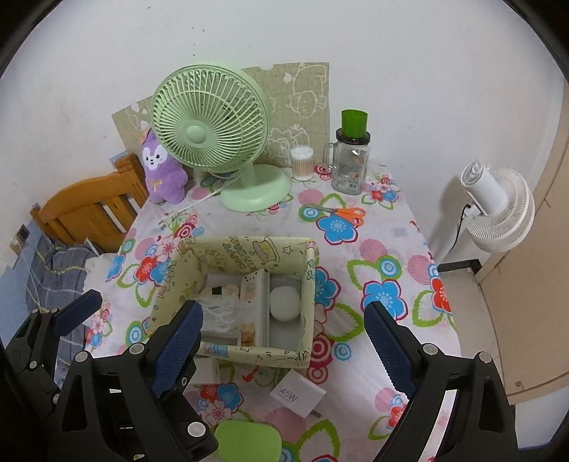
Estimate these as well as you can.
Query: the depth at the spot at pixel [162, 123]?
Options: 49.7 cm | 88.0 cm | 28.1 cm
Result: 28.1 cm
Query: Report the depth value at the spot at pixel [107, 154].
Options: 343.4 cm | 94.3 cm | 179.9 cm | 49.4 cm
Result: 49.4 cm
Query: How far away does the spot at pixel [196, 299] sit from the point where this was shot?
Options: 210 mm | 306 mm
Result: 306 mm
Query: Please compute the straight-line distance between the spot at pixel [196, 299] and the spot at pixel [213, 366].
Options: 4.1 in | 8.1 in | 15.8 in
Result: 4.1 in
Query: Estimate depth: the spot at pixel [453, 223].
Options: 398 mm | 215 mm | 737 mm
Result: 737 mm
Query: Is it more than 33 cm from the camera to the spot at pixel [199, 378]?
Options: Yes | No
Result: No
